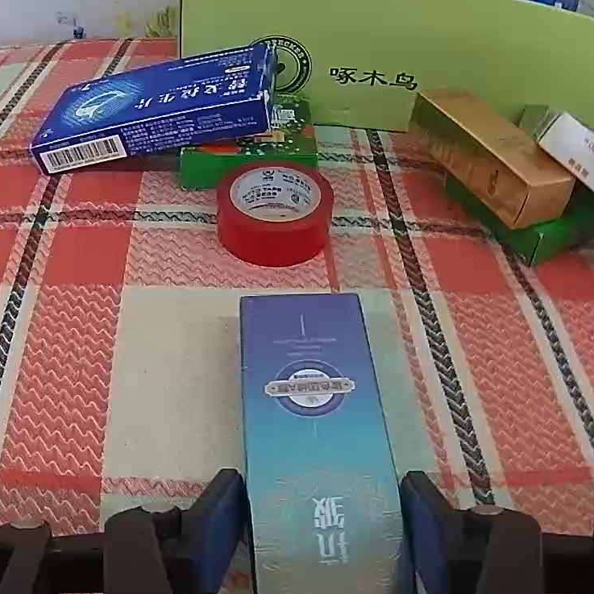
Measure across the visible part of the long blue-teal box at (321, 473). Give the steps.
Physical size ~ 3.6 cm
Opposite edges: (246, 480), (396, 467)
Size in pixels = sqrt((396 - 246)**2 + (480 - 467)**2) = 151 px
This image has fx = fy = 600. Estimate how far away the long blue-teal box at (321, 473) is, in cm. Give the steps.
Distance = focal length * physical size / size in pixels = 600 * 3.6 / 151 = 14.3 cm
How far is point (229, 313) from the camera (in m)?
0.211
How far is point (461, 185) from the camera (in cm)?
27.1
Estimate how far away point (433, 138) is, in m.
0.265
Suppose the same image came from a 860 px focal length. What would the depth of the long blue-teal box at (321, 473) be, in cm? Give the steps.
Distance = focal length * physical size / size in pixels = 860 * 3.6 / 151 = 20.5 cm
